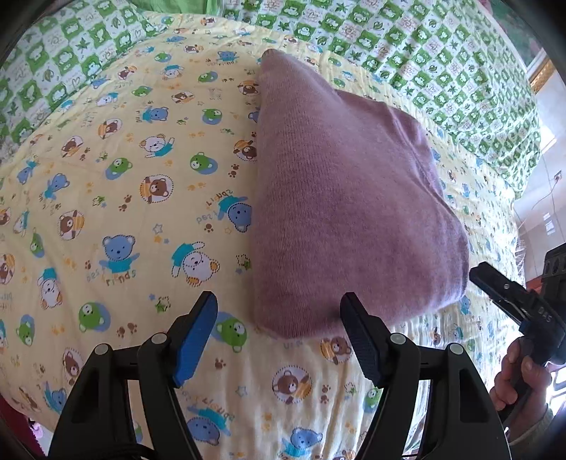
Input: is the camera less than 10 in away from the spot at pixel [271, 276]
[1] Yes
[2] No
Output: 1
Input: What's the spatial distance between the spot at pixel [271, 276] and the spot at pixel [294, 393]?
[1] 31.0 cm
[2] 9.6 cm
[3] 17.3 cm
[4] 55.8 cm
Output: 2
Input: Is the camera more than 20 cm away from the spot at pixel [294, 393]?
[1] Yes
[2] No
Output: 2
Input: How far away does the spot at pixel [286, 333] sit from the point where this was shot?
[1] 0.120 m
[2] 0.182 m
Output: 1
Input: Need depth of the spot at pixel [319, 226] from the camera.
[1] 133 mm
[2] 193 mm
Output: 1
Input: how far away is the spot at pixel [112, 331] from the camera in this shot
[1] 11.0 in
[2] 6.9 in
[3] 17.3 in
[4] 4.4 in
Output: 4
